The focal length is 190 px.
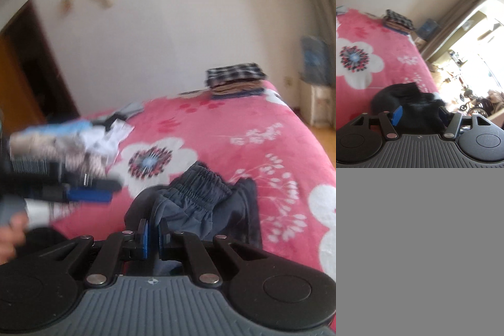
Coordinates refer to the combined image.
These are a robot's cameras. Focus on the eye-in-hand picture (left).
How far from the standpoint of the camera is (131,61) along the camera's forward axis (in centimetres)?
152.1

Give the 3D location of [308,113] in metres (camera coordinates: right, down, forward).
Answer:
(1.176, -0.463, 1.244)

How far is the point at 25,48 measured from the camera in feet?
5.12

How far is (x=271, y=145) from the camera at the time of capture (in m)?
0.41

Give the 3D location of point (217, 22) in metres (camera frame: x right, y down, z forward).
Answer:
(0.413, -1.141, 1.157)

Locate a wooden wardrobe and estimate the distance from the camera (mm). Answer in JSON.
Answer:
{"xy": [7, 77], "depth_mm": 1549}

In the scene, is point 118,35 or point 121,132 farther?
point 118,35

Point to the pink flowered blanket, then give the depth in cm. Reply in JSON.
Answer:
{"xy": [283, 144], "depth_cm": 40.5}

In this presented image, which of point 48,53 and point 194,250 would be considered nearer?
point 194,250

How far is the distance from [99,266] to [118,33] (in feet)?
5.98

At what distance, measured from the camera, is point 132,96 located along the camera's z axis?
1736 millimetres

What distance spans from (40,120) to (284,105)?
9.024 ft

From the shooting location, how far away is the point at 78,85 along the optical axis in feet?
5.76

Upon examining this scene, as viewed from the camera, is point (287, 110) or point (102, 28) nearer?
point (287, 110)

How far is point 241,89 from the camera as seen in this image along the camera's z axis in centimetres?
69.1

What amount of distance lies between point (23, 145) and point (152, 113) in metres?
0.54

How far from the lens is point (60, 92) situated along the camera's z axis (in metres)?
1.93

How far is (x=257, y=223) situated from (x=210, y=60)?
1501 mm

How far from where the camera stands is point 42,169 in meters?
0.14
